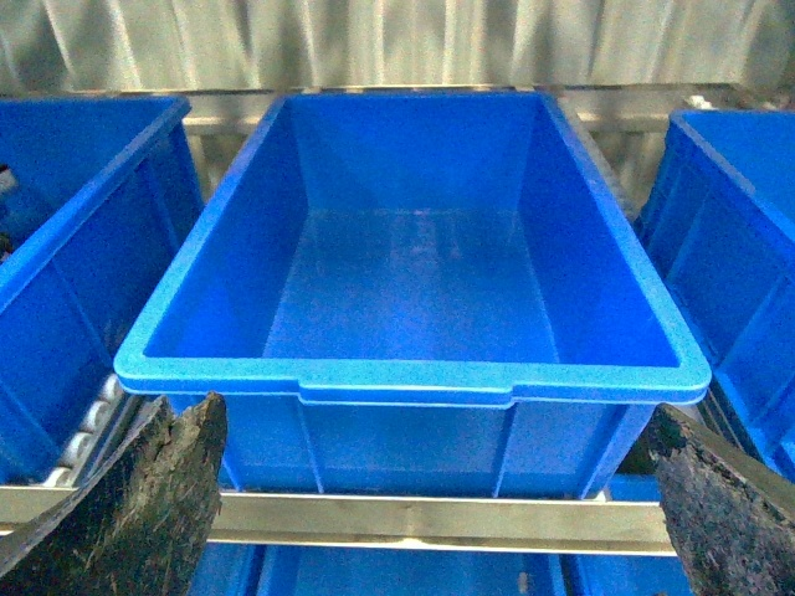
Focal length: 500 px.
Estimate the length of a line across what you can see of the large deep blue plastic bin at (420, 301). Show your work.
Actual size ≈ 34.5 cm
Edges: (153, 294), (667, 294)
Apparent size = 667 - 153 = 514 px
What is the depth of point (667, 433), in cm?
9.4
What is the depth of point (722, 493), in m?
0.078
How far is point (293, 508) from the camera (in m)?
0.369
